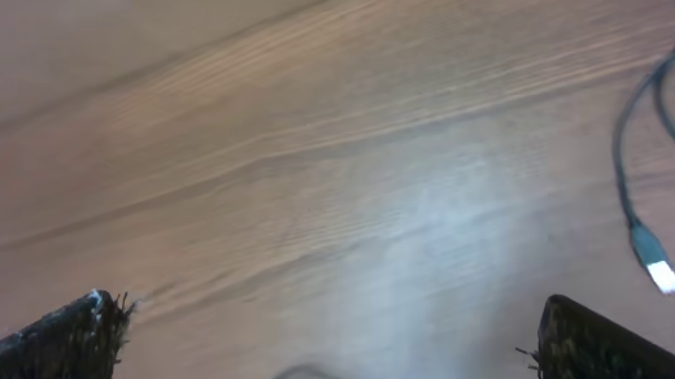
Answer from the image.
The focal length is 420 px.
Along where the gripper points, the separation between its tips and the small plug at pixel column 653, row 258 is 178 millimetres.
The small plug at pixel column 653, row 258 is positioned to the gripper's right.
